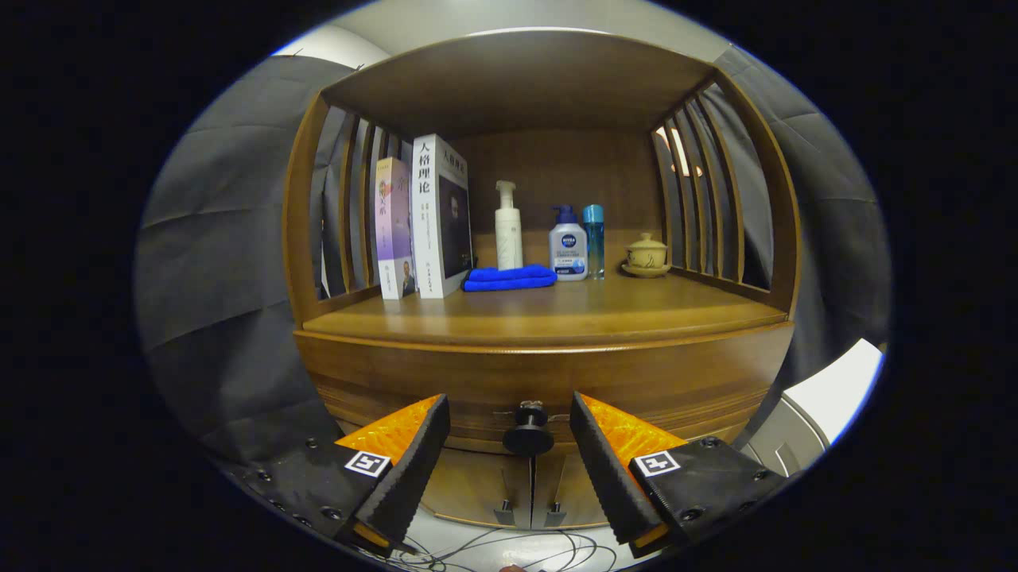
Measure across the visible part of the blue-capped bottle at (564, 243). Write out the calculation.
Actual span ≈ 6.1 cm
Edge pixels: (549, 243), (587, 243)
Apparent span = 587 − 549 = 38 px
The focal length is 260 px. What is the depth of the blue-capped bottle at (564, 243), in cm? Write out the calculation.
Depth = focal length × actual span ÷ apparent span = 260 × 6.1 ÷ 38 = 41.7 cm
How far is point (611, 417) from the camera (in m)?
0.110
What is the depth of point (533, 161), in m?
0.476
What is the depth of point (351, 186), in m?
0.303
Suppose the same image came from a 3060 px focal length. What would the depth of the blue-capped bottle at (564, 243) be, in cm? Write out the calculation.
Depth = focal length × actual span ÷ apparent span = 3060 × 6.1 ÷ 38 = 491.2 cm
